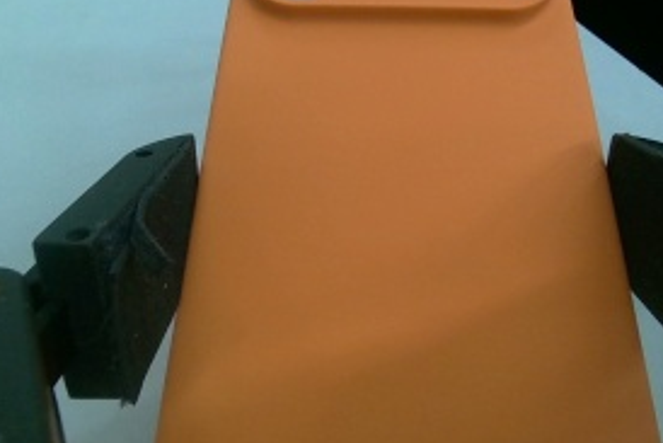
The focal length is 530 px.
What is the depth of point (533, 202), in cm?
8.1
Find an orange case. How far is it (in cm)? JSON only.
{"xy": [405, 318], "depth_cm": 7.4}
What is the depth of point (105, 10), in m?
0.23
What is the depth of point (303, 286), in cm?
7.6
